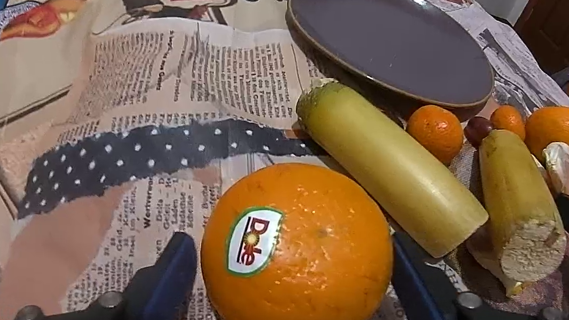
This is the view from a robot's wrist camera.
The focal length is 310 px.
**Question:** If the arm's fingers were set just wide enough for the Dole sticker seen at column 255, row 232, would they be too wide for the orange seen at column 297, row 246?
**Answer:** No

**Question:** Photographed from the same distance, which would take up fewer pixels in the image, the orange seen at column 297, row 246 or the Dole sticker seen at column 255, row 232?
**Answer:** The Dole sticker

